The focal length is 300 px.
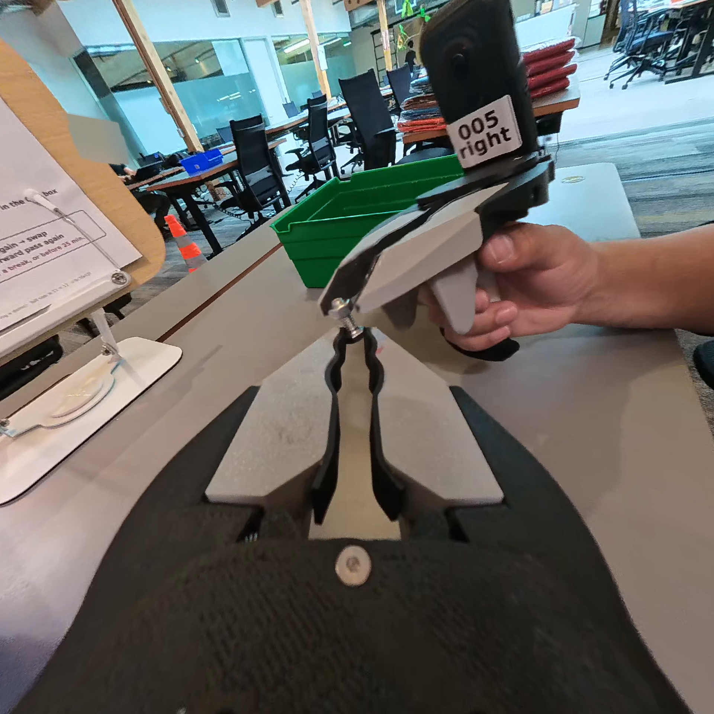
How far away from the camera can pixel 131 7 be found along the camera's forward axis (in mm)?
4083

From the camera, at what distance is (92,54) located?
15.628ft

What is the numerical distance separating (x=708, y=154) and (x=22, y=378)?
4505 mm

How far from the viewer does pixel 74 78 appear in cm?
485.0

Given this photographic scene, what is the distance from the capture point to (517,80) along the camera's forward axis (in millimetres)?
161

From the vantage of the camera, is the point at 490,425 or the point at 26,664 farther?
the point at 26,664

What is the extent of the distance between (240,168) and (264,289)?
8.931 feet

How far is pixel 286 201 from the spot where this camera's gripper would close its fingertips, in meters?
3.91

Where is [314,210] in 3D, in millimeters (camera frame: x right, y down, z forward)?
(-69, -237, 484)

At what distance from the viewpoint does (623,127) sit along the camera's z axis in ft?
10.18

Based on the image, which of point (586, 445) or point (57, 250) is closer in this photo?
point (586, 445)

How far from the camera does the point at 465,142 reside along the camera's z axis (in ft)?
0.64

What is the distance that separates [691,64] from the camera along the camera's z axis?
3.88 metres

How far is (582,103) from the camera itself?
13.519 ft

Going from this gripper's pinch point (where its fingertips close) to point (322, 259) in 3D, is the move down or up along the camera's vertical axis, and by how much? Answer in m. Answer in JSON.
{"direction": "up", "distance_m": 0.119}

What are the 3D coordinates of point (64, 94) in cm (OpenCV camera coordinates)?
(-469.1, -420.9, 479.9)

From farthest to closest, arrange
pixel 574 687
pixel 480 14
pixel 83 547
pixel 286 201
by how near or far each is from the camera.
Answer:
pixel 286 201 > pixel 83 547 > pixel 480 14 > pixel 574 687

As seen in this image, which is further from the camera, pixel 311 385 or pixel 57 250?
pixel 57 250

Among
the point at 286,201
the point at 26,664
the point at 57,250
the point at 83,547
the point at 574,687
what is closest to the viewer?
the point at 574,687

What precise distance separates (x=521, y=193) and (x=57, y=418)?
1.648 feet

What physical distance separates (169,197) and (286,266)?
188.42 inches

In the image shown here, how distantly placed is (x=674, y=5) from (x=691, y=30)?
1.480 feet

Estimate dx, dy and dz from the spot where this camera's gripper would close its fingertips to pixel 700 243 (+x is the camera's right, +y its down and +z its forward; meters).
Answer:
(0.238, -0.064, 0.054)

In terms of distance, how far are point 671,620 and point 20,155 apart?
1.789 ft

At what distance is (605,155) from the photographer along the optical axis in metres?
2.64

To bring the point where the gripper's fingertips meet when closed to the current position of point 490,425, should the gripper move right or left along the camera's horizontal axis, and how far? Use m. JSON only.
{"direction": "right", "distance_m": 0.037}

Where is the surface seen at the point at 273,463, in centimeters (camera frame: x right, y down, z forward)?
(-2.0, 2.5, 7.1)
